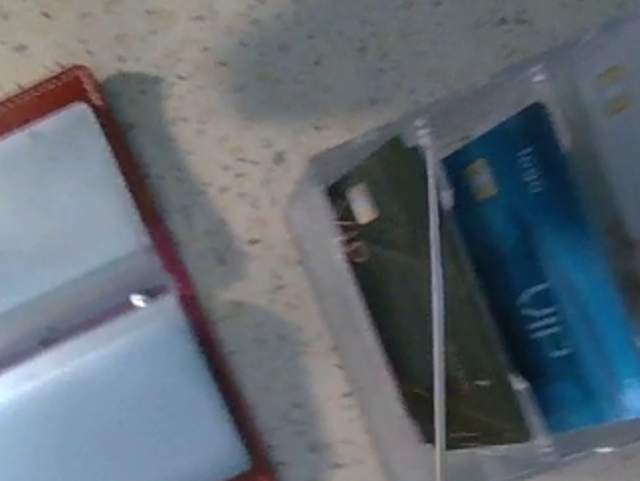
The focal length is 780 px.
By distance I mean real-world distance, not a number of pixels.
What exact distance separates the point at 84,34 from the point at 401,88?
0.359 ft

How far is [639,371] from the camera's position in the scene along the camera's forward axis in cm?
18.6

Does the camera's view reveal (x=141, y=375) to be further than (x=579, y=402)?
Yes

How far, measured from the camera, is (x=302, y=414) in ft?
0.850

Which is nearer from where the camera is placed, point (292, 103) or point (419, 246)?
point (419, 246)

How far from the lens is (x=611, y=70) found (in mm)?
198

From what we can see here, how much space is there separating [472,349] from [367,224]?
2.00 inches

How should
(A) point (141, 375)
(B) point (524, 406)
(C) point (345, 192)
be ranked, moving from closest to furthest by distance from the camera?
(B) point (524, 406) < (C) point (345, 192) < (A) point (141, 375)

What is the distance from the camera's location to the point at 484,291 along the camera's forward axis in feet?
0.725

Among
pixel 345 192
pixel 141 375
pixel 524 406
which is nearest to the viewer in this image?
pixel 524 406

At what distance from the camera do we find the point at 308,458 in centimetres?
25.7

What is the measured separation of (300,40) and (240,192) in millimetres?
55

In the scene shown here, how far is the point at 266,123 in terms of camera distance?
270mm

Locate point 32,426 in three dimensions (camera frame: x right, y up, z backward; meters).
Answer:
(-0.094, -0.062, -0.265)

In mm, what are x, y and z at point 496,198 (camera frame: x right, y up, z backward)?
(49, 12, -212)

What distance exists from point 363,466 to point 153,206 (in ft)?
0.367

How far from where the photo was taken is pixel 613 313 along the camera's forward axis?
19.0 centimetres

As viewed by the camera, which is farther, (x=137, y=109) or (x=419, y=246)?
(x=137, y=109)

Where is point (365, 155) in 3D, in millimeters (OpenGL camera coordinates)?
(14, 25, -236)

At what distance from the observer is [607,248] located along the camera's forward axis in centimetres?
20.5

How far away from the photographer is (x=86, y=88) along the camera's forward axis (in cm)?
27.9

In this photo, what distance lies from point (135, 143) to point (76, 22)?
0.046 meters

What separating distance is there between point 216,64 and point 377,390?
0.122 m
